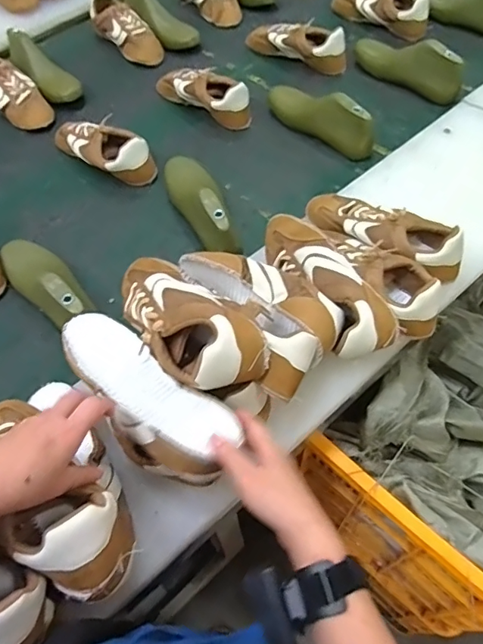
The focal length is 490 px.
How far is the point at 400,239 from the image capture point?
2.118 ft

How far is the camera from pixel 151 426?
1.523ft

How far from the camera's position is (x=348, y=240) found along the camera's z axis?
679 millimetres

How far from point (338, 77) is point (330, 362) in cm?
72.8

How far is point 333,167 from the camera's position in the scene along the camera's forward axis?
888mm

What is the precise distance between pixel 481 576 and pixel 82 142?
2.942ft

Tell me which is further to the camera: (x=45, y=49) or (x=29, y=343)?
(x=45, y=49)

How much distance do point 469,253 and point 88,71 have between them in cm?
88.7

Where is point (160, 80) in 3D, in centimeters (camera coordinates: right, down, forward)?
(-16.7, -49.5, 102.9)

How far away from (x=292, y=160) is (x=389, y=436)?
0.52 metres

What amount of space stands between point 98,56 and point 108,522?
1070 millimetres

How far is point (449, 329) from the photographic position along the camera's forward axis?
784mm

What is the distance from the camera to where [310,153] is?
914 millimetres

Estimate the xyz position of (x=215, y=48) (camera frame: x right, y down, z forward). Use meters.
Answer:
(-0.059, -0.622, 1.144)

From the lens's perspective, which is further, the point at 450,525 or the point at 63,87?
the point at 63,87

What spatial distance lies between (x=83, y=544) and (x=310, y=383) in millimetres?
298

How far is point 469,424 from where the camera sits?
68.5 centimetres

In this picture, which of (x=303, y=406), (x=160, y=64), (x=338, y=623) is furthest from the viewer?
(x=160, y=64)

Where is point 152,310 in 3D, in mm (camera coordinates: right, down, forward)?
(-96, -12, 530)

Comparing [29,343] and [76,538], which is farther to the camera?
[29,343]

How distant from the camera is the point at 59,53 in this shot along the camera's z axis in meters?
1.15

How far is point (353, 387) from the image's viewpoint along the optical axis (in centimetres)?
60.2

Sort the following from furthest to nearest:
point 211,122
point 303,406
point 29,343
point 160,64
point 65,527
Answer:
point 160,64 → point 211,122 → point 29,343 → point 303,406 → point 65,527
